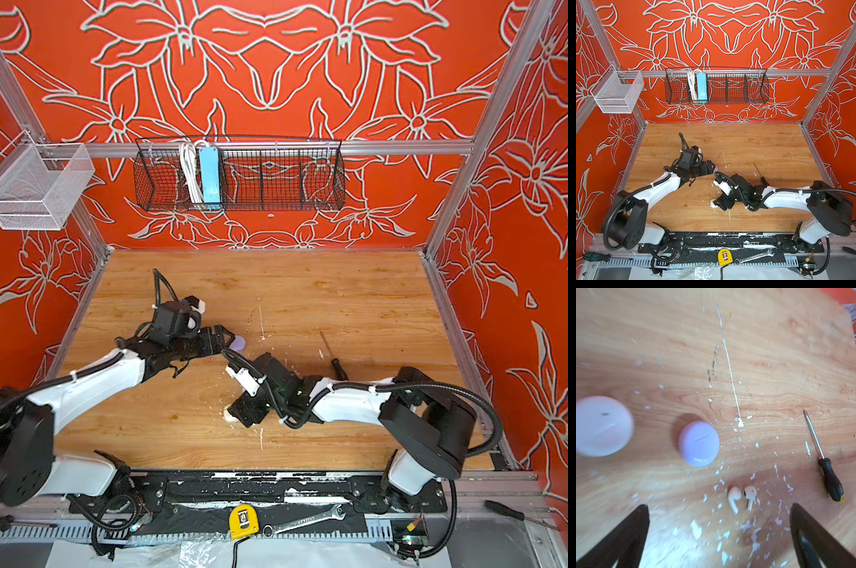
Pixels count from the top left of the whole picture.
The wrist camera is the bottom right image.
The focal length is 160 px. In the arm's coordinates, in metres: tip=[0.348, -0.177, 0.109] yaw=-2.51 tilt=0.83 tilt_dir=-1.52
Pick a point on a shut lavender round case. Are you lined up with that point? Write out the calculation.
Shut lavender round case: at (699, 443)
Spot straight below the gripper: (672, 487)
Offset right in the picture ~ 0.023 m
Offset up in the picture ~ 0.045 m
Picture right, in the arm's axes = (cos(yaw), sin(yaw)) = (cos(-2.51), sin(-2.51)) = (-0.807, -0.590)
Picture up, in the arm's axes = (-sin(yaw), cos(yaw)) = (0.590, -0.807)
Move = offset right * picture right + offset up * picture up = 0.023 * (-0.807, -0.590) + 0.045 * (0.590, -0.807) = (0.008, -0.050) m
Goal = tip + move = (0.348, -0.177) + (0.008, -0.050) = (0.356, -0.227) m
Length of the move = sqrt(0.008**2 + (-0.050)**2) = 0.051 m
Lined up (within 0.02 m)? 0.051 >= 0.02, so no
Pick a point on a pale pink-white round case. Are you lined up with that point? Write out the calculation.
Pale pink-white round case: at (597, 426)
Spot straight below the gripper: (672, 487)
Offset right in the picture ~ -0.071 m
Offset up in the picture ~ 0.055 m
Picture right, in the arm's axes = (cos(yaw), sin(yaw)) = (cos(-2.51), sin(-2.51)) = (-0.807, -0.590)
Picture up, in the arm's axes = (-sin(yaw), cos(yaw)) = (0.590, -0.807)
Move = offset right * picture right + offset up * picture up = -0.071 * (-0.807, -0.590) + 0.055 * (0.590, -0.807) = (0.090, -0.002) m
Goal = tip + move = (0.348, -0.177) + (0.090, -0.002) = (0.438, -0.179) m
Length of the move = sqrt(0.090**2 + (-0.002)**2) = 0.090 m
Lined up (within 0.02 m)? 0.090 >= 0.02, so no
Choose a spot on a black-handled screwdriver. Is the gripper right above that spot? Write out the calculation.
Black-handled screwdriver: at (829, 474)
Spot straight below the gripper: (672, 487)
Offset right in the picture ~ 0.312 m
Offset up in the picture ~ -0.003 m
Picture right, in the arm's axes = (cos(yaw), sin(yaw)) = (cos(-2.51), sin(-2.51)) = (-0.807, -0.590)
Picture up, in the arm's axes = (-sin(yaw), cos(yaw)) = (0.590, -0.807)
Move = offset right * picture right + offset up * picture up = 0.312 * (-0.807, -0.590) + (-0.003) * (0.590, -0.807) = (-0.254, -0.182) m
Goal = tip + move = (0.348, -0.177) + (-0.254, -0.182) = (0.094, -0.359) m
Length of the move = sqrt((-0.254)**2 + (-0.182)**2) = 0.312 m
Lined up (within 0.02 m)? 0.312 >= 0.02, so no
